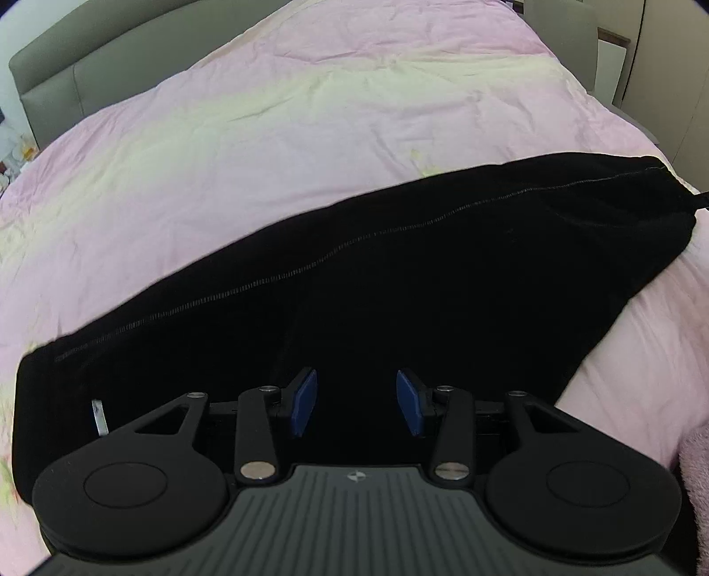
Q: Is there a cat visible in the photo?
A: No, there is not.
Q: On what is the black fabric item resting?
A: The black fabric item is resting on a bed with a pastel cover.
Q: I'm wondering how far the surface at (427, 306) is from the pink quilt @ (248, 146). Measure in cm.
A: 37
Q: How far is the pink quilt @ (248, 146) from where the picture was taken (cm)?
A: 44
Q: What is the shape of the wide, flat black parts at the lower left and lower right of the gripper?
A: Those parts are rounded, like discs.
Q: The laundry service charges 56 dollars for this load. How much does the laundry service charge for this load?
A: 56 dollars
